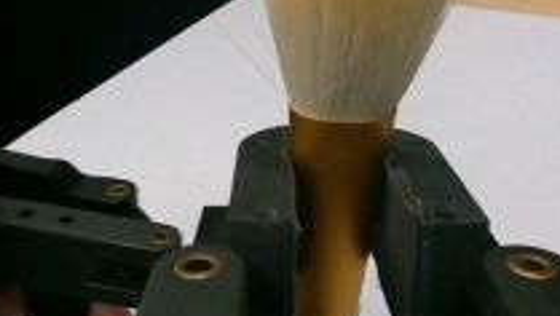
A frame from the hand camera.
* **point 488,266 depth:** 7.1 cm
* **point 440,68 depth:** 39.8 cm
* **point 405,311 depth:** 8.1 cm
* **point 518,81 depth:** 35.8 cm
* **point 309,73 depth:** 8.3 cm
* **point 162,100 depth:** 50.1 cm
